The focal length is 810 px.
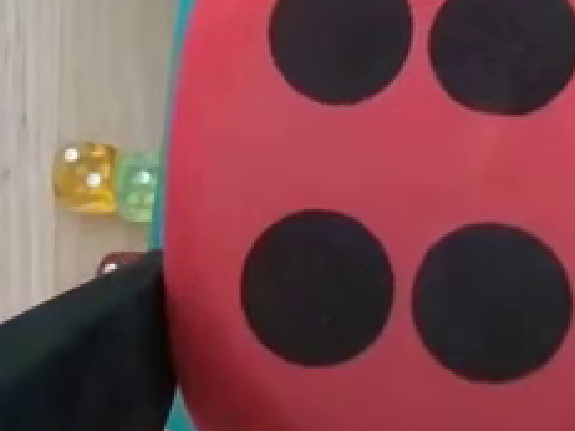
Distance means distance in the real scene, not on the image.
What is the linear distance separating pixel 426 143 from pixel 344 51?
0.014 metres

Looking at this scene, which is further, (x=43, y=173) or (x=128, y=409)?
(x=43, y=173)

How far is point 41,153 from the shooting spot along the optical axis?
0.209m

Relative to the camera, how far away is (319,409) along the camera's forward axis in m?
0.090

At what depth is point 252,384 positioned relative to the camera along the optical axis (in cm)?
9.2

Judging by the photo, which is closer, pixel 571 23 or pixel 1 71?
pixel 571 23

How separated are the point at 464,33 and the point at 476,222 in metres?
0.021

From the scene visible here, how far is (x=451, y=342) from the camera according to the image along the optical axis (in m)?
0.086

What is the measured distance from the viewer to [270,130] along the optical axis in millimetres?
91

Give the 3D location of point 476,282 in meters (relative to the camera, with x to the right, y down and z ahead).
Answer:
(0.020, 0.007, 0.086)

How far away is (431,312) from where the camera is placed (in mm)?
87

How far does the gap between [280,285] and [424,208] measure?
0.018 meters

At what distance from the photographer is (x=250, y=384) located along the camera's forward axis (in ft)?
0.303

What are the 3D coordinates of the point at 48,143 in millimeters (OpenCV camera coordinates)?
(-58, -18, 210)

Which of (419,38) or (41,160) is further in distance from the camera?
(41,160)

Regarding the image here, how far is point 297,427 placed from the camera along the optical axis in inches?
3.58

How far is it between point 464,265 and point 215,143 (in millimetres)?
31

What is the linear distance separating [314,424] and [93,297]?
0.092 ft

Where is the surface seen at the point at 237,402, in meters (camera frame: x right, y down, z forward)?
(-0.005, 0.021, 0.093)

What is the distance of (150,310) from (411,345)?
0.031m

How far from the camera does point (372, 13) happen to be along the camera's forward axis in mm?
89
